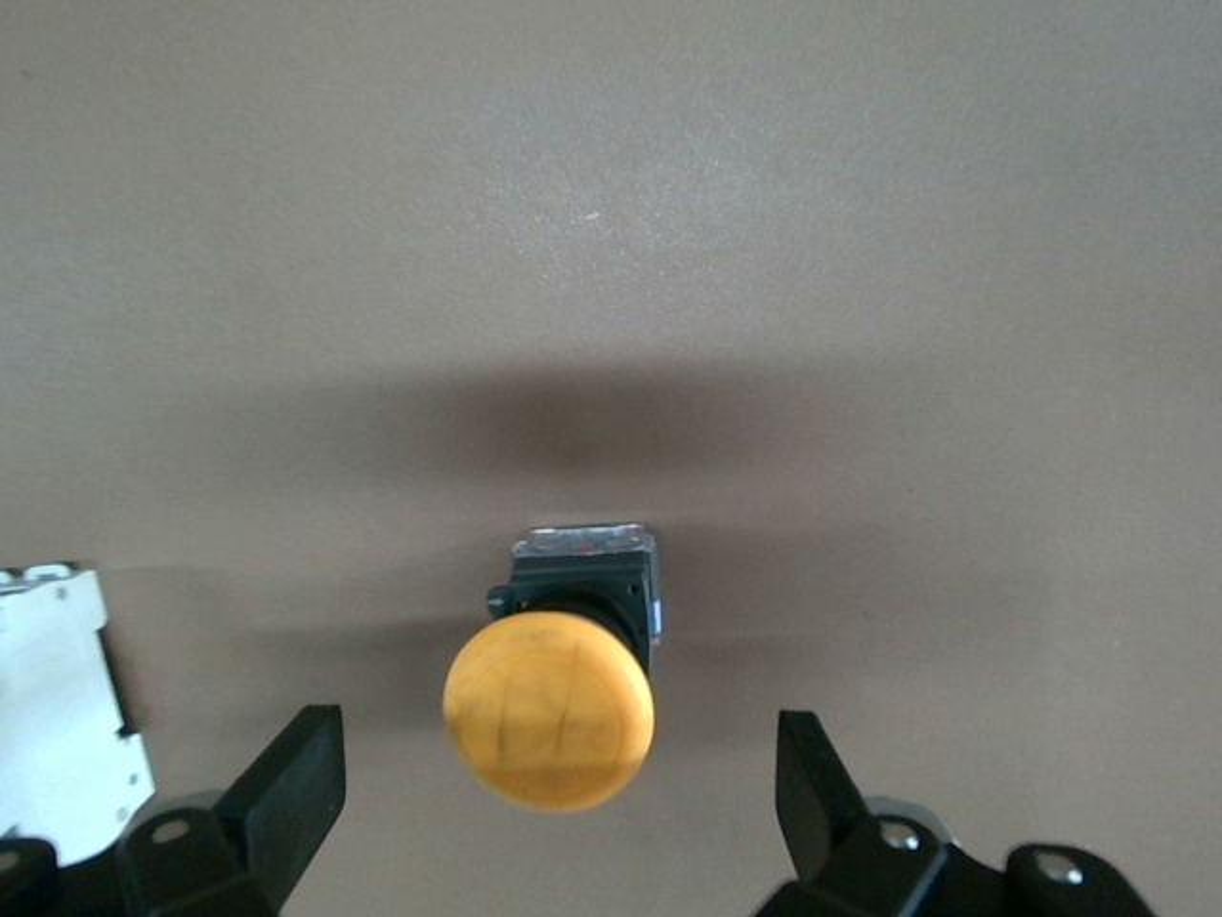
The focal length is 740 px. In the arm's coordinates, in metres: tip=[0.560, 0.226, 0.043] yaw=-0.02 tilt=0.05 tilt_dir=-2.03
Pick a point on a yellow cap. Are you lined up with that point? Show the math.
Yellow cap: pixel (548, 702)
Where the gripper would land: (567, 730)
Gap right in the picture ≈ 0.000 m
Gap up in the picture ≈ 0.022 m
Picture right, in the arm's axes = (cos(yaw), sin(yaw)) = (cos(-0.02), sin(-0.02)) = (1.000, -0.020)
Picture up, in the arm's axes = (-sin(yaw), cos(yaw)) = (0.020, 1.000)
Move = gap right * picture right + gap up * picture up = 0.000 * (1.000, -0.020) + 0.022 * (0.020, 1.000) = (0.000, 0.022) m
Target = tip + move = (0.560, 0.226) + (0.000, 0.022) = (0.560, 0.248) m
Distance to move = sqrt(0.000^2 + 0.022^2) = 0.022 m
Lined up (within 0.02 m)? 0.022 >= 0.02, so no
